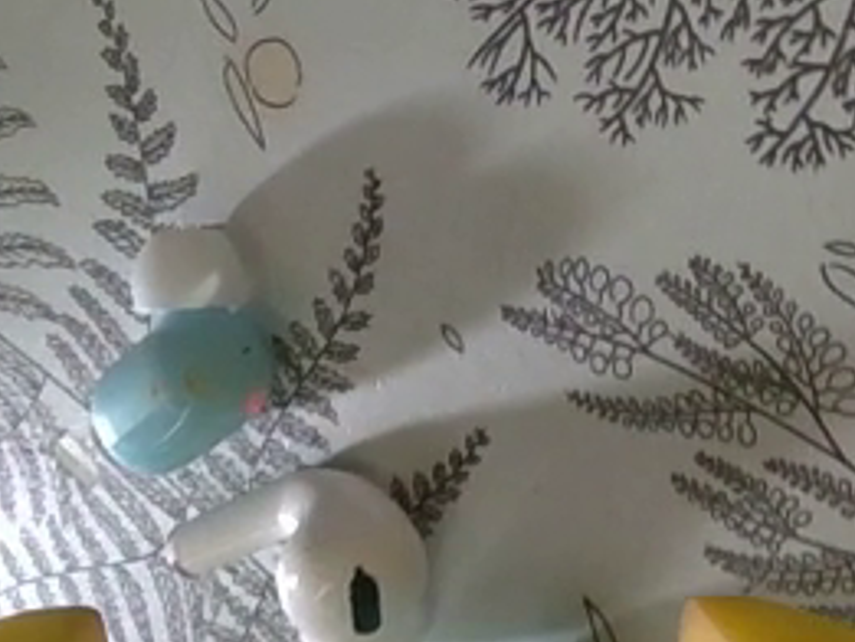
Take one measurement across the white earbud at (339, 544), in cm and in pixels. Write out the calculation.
Actual span ~ 1.5 cm
Edges: (285, 611), (383, 492)
Span in pixels = sqrt((383 - 285)**2 + (611 - 492)**2) = 154 px
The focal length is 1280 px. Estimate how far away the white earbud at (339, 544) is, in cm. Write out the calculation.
Depth = focal length * actual span / span in pixels = 1280 * 1.5 / 154 = 12.5 cm
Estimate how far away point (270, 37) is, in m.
0.14
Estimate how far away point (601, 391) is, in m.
0.12
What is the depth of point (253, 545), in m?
0.14
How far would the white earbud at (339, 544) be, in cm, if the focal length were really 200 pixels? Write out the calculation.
Depth = focal length * actual span / span in pixels = 200 * 1.5 / 154 = 1.9 cm
